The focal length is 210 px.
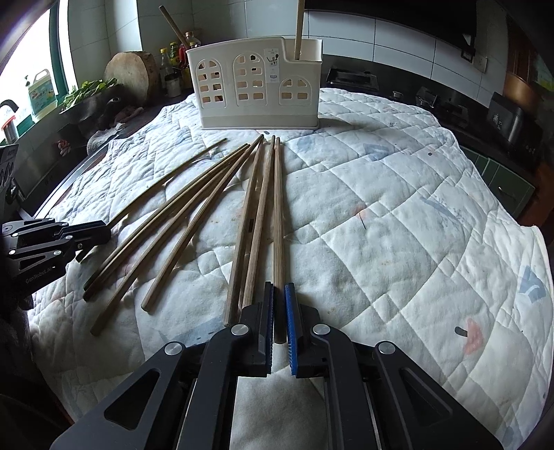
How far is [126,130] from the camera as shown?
0.471 m

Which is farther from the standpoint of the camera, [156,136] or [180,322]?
[156,136]

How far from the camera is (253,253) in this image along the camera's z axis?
0.143 metres

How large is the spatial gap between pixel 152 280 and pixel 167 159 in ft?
0.614

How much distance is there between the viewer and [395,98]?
21.46 inches

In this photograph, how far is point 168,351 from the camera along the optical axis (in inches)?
2.45

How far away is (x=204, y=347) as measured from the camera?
7.2 centimetres

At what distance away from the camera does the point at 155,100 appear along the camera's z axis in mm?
641

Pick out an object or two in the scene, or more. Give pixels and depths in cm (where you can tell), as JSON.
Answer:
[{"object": "wooden chopping block", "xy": [133, 74]}, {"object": "holder", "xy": [256, 86], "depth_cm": 24.0}, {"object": "stove", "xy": [350, 78], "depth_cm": 62.1}]

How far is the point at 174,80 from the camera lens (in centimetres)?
62.1

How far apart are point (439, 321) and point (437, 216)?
0.110 metres

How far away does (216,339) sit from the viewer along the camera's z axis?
0.233ft

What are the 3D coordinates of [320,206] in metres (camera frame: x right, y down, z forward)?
(0.037, -0.025, 0.176)

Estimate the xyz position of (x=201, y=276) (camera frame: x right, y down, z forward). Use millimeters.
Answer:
(-51, 27, 138)

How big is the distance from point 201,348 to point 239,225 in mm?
104

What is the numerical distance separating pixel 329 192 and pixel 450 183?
7.12 inches

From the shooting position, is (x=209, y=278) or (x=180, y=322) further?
(x=209, y=278)

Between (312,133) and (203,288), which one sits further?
(312,133)
